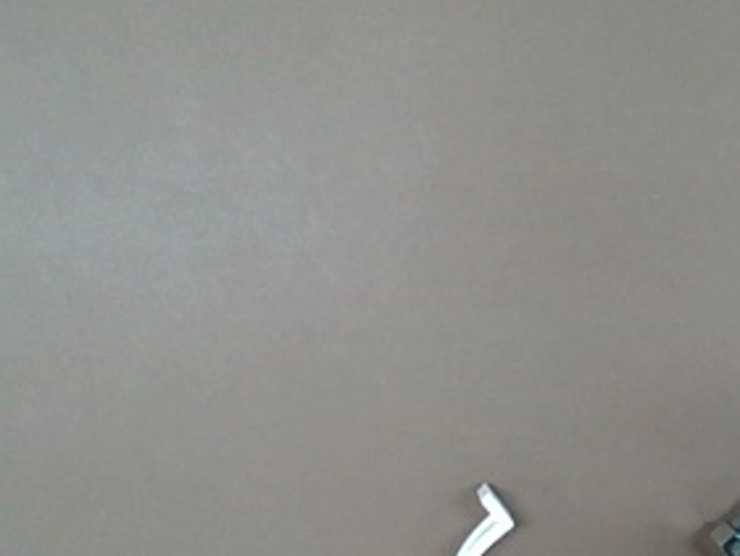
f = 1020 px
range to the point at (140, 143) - 645 mm
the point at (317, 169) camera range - 632 mm
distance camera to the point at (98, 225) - 647 mm
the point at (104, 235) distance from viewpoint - 647 mm
